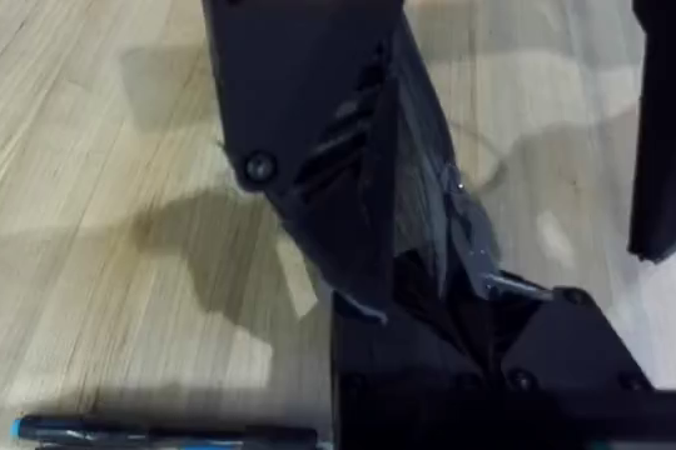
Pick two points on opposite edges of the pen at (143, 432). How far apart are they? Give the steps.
Physical size ≈ 12.8 cm
Edge pixels: (11, 432), (317, 432)
Size in pixels = 317 - 11 = 306 px
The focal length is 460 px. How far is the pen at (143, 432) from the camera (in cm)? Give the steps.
Distance from the camera = focal length × physical size / size in pixels = 460 × 12.8 / 306 = 19.2 cm
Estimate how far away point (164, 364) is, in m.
0.220
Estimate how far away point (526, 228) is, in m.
0.300
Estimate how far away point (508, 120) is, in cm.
33.8
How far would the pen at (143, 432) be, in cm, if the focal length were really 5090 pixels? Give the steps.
Distance from the camera = focal length × physical size / size in pixels = 5090 × 12.8 / 306 = 212.9 cm
